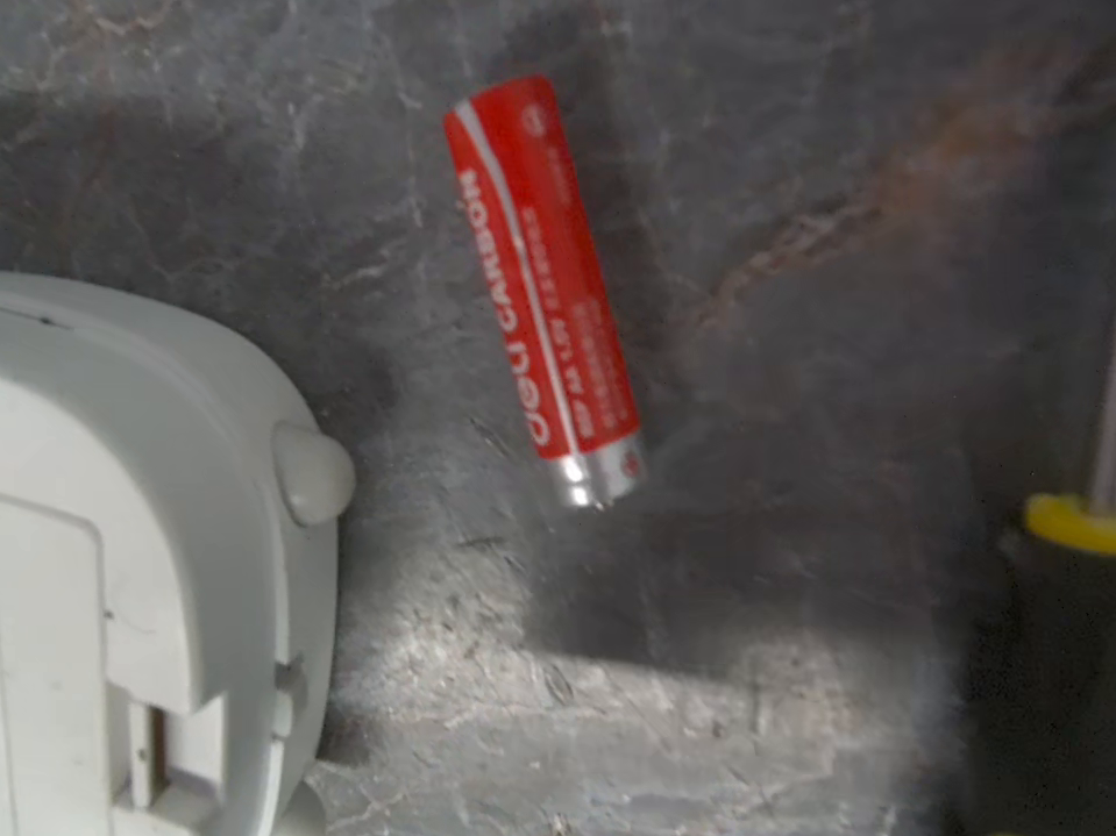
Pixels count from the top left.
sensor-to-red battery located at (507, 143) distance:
8.8 centimetres
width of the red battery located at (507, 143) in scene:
1.3 centimetres
